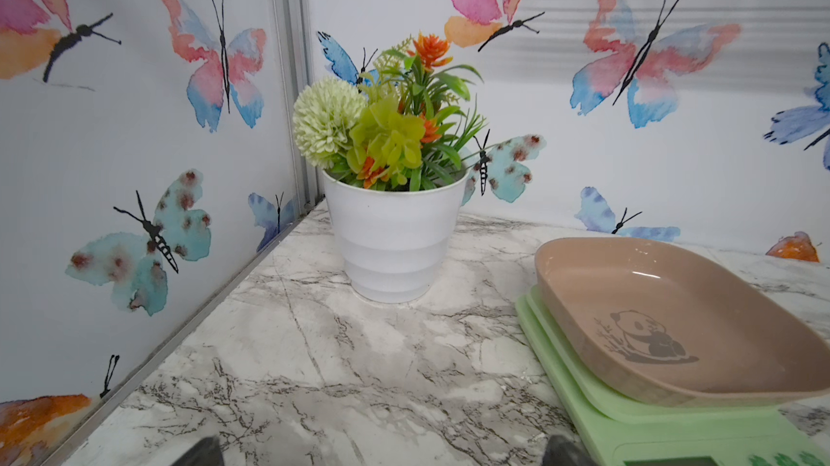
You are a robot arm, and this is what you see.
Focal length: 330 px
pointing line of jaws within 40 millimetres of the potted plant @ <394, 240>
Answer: yes
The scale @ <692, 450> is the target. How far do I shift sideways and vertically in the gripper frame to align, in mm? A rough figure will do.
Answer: right by 180 millimetres, then down by 85 millimetres
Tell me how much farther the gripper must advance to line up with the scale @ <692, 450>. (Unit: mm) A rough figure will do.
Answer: 58 millimetres
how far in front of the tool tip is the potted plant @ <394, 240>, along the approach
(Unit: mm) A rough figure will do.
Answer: 176 millimetres
